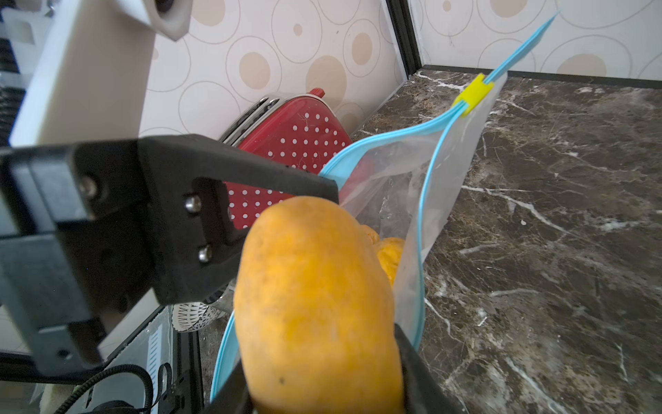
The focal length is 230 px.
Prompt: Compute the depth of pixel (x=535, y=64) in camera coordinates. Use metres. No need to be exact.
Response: Pixel (x=535, y=64) sits about 0.39 metres away.

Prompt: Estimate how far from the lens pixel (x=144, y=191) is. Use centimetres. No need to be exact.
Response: Somewhere near 9 centimetres.

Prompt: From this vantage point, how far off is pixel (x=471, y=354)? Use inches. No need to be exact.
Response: Estimated at 3 inches.

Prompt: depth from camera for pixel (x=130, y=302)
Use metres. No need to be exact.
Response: About 0.09 metres from the camera.

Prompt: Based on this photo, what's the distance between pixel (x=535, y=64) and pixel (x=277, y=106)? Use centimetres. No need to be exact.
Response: It comes to 44 centimetres.

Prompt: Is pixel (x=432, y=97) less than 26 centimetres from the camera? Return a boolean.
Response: false

